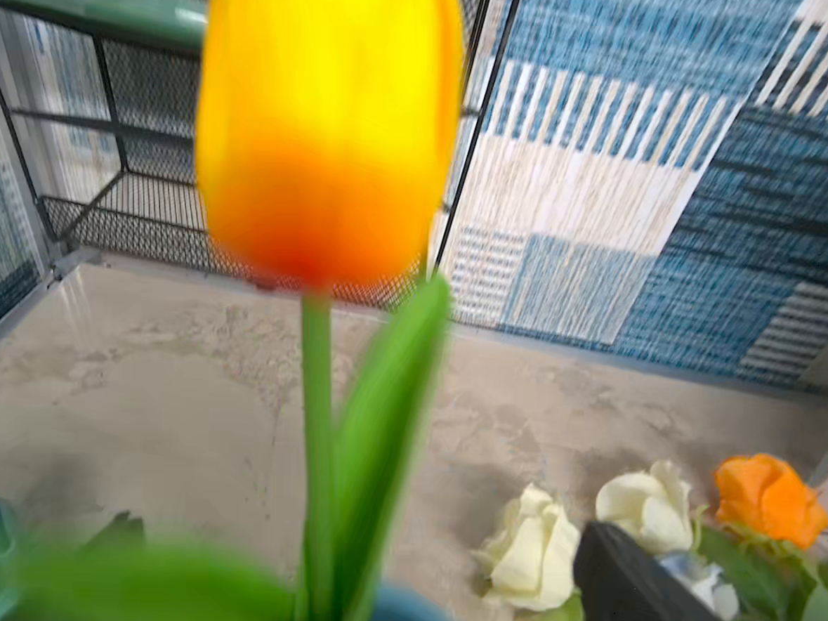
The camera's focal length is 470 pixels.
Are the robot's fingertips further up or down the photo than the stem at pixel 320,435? Down.
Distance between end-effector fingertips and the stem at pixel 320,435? 33 millimetres.
